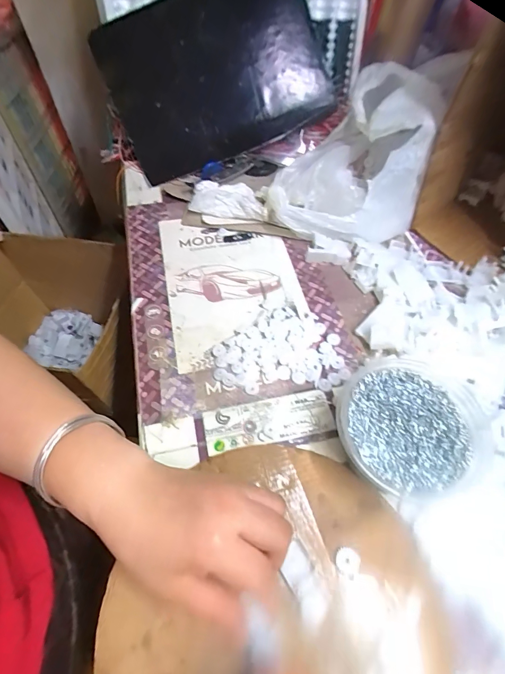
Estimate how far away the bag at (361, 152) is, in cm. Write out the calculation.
Opposite edges: (273, 219), (470, 52)
Real size ≈ 31.1 cm
Size in the image = √((470 − 273)² + (219 − 52)²) = 258 px
Focal length ≈ 360 px
Depth = focal length × real size / size in the image = 360 × 31.1 / 258 = 43.4 cm
